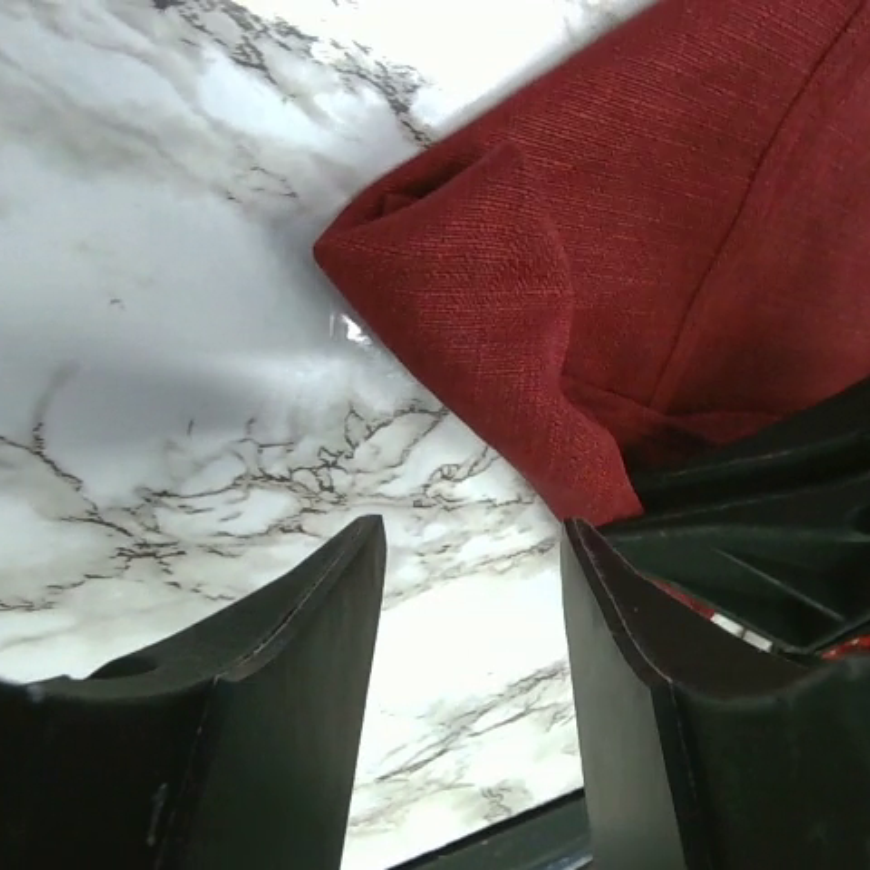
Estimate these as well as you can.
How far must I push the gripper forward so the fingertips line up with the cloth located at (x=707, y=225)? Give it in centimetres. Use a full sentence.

Projected onto the approach axis, the distance from the fingertips to the cloth located at (x=707, y=225) comes to 10.3 centimetres.

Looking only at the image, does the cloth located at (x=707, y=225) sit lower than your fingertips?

No.

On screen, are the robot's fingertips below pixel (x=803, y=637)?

No.

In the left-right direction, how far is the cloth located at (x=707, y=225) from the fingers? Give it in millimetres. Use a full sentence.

For the fingers to line up with the cloth located at (x=707, y=225), the hand should shift 68 millimetres to the right.

